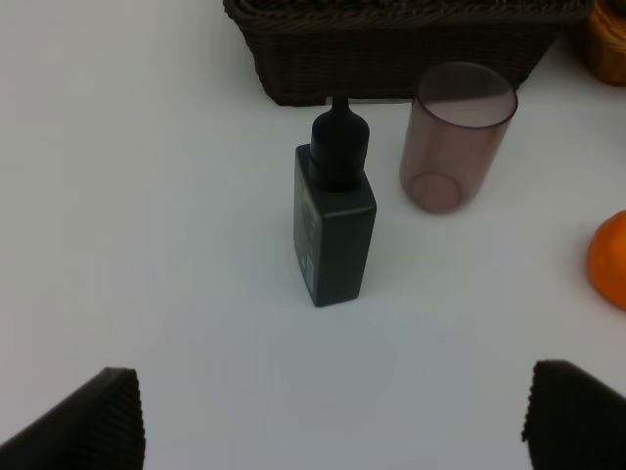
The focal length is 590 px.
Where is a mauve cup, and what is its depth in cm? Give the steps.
Location: (464, 108)
Edges: (417, 205), (481, 66)
Size in the image = √((481 − 417)² + (205 − 66)²) = 153 px
True size ≈ 11.0 cm
Depth = focal length × true size ÷ size in the image = 590 × 11.0 ÷ 153 = 42.4 cm
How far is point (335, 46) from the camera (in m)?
0.46
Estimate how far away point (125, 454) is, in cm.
11.3
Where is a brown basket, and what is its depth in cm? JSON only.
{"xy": [318, 49], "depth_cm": 46.5}
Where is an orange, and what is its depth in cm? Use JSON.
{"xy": [607, 247], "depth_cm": 40.4}
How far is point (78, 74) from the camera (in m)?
0.54
